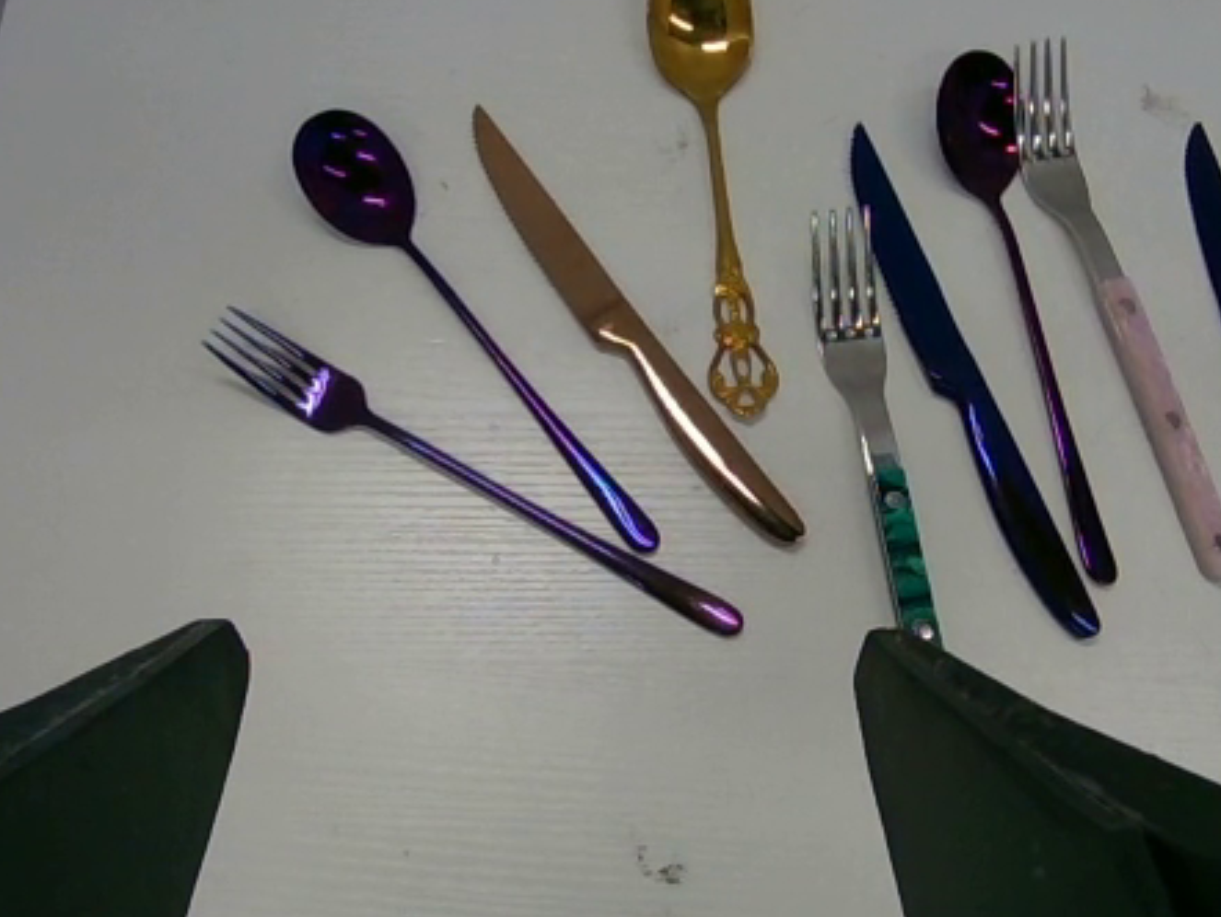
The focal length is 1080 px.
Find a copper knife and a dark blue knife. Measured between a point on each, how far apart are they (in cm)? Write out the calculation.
Copper knife: at (573, 266), depth ≈ 40.7 cm
Dark blue knife: at (915, 294), depth ≈ 40.1 cm
Difference in the image plane ≈ 12.8 cm
Depth difference = 40.7 - 40.1 = 0.6 cm
Distance = √(difference in the image plane² + depth difference²) = √(12.8² + 0.6²) = 12.8 cm
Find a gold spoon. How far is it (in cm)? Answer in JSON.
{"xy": [700, 9], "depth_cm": 41.7}
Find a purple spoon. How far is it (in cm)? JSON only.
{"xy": [352, 169], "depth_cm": 40.0}
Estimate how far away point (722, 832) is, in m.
0.349
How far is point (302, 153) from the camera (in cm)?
40.2
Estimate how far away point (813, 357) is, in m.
0.397
